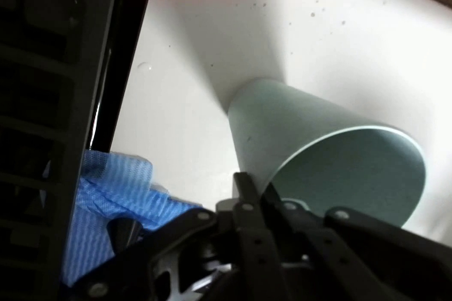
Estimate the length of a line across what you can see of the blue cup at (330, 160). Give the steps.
True size: about 13.2 cm
Opposite edges: (229, 120), (421, 196)
Apparent size = sqrt((421 - 229)^2 + (196 - 120)^2) = 206 px
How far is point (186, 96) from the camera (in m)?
0.255
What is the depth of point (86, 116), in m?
0.226
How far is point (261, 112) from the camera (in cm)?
20.3
